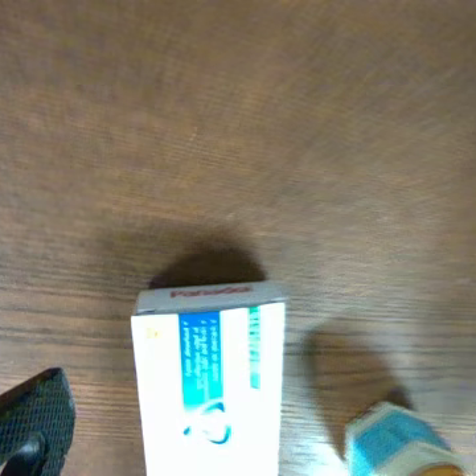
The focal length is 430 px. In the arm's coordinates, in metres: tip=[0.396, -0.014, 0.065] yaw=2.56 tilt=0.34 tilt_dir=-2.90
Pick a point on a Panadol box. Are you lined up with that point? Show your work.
Panadol box: pixel (206, 328)
Spot straight below the gripper: (244, 303)
Offset right in the image: about -0.012 m
Offset up in the image: about -0.007 m
Image right, in the arm's axes = (cos(yaw), sin(yaw)) = (cos(2.56), sin(2.56)) = (-0.836, 0.549)
Image up, in the arm's axes = (-sin(yaw), cos(yaw)) = (-0.549, -0.836)
Move = offset right * image right + offset up * image up = -0.012 * (-0.836, 0.549) + (-0.007) * (-0.549, -0.836) = (0.014, -0.001) m
Target = tip + move = (0.396, -0.014) + (0.014, -0.001) = (0.410, -0.015) m
Distance to move = sqrt(0.014^2 + (-0.001)^2) = 0.014 m
Lined up (within 0.02 m)? 0.014 < 0.02, so yes
